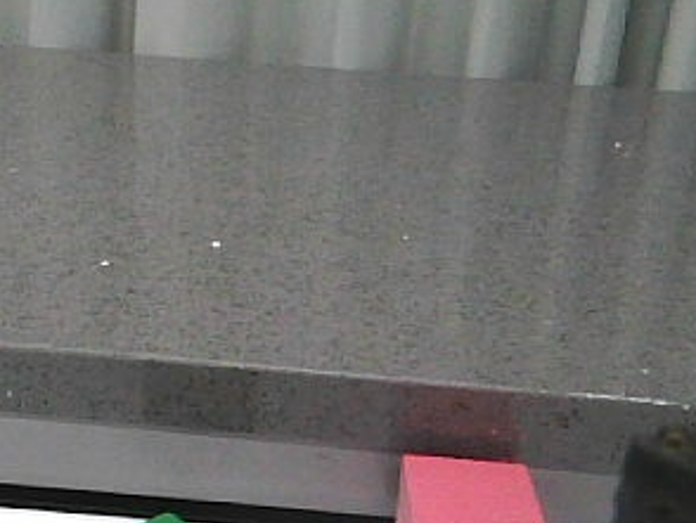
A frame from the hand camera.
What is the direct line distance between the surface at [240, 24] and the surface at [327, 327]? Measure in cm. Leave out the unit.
61.9
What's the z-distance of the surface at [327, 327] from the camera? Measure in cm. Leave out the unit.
62.6
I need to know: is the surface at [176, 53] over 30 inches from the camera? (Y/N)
Y
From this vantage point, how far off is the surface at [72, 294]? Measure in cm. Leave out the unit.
63.1
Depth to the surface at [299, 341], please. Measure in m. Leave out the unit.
0.609
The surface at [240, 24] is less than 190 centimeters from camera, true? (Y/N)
Y
